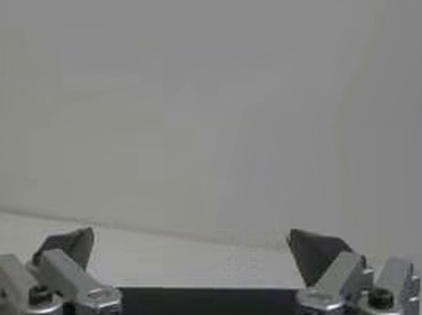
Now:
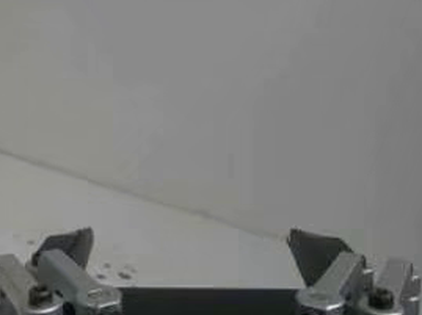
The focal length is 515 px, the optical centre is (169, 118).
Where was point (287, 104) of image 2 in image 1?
[337, 136]
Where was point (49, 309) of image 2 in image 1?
on the gripper
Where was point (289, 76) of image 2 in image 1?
[334, 111]
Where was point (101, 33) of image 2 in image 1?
[153, 102]
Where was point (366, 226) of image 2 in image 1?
out of view
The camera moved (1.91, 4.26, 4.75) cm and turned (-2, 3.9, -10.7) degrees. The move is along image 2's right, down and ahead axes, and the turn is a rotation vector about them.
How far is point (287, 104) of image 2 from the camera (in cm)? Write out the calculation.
In image 1: (337, 136)
Lens distortion: small
Corrected for the turn = (337, 136) rotated by (2, -3.9, 10.7) degrees = (295, 145)
Parallax in y = 145 - 104 = 41 px
Pixels from centre = 145 - 118 = 27 px
Depth = (focal length * move down - pixels from centre * move ahead) / parallax = (515 * 4.26 - 27 * 4.75) / 41 = (2193.9 - 128.25) / 41 = 2065.65 / 41 = 50.4 cm
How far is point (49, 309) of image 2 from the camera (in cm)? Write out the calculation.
In image 1: it moves with the camera, so can't triangulate
Estimated depth ~ 13.8 cm
